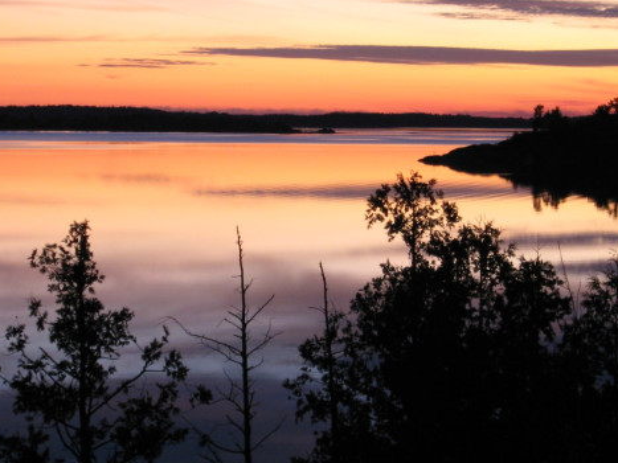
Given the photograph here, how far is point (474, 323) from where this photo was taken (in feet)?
75.6

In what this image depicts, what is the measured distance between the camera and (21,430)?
73.7ft

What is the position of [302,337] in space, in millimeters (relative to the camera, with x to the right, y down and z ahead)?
(-229, 3587, 31225)

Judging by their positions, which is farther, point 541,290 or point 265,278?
point 265,278

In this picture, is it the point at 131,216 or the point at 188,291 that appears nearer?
the point at 188,291

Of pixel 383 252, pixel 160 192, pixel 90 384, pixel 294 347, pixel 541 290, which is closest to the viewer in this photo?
pixel 90 384

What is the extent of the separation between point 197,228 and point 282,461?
37.6 m

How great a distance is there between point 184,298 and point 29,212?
3132cm

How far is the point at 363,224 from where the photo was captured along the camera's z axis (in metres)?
58.9

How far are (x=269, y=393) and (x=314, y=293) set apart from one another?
13307 mm

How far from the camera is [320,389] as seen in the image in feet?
78.4

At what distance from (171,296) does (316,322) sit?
22.4 feet

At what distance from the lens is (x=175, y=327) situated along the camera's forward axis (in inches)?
1274

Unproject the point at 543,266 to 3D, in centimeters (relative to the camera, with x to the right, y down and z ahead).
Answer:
(546, 82, 2183)

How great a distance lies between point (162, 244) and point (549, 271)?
32.7 meters

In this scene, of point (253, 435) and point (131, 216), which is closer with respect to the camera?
point (253, 435)

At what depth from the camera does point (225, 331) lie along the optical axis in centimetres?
3236

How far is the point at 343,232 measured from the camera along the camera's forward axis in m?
55.9

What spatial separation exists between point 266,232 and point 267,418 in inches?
1310

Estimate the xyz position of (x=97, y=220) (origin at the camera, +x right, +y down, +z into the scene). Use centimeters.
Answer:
(-1404, -74, 6087)

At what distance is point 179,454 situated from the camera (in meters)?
21.5

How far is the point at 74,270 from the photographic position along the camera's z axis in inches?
733

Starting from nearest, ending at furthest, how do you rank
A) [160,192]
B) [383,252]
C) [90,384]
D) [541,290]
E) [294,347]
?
[90,384] → [541,290] → [294,347] → [383,252] → [160,192]
